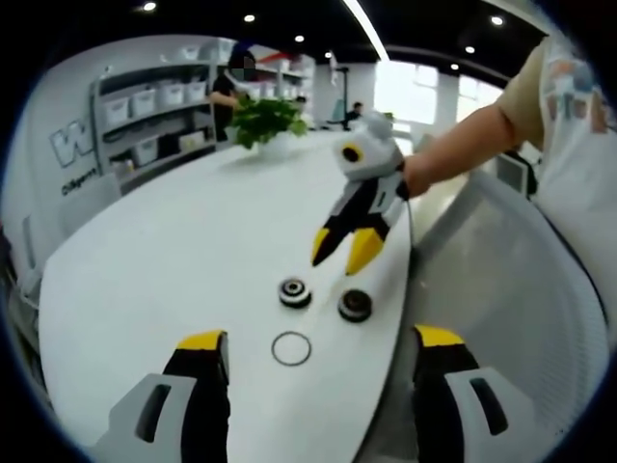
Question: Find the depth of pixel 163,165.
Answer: 72.1in.

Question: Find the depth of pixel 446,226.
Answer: 11.2in.

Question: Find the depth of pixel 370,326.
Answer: 8.9in.

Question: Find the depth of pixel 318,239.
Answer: 9.6in.

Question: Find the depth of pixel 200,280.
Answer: 11.2in.

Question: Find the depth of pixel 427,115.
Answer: 139.8in.

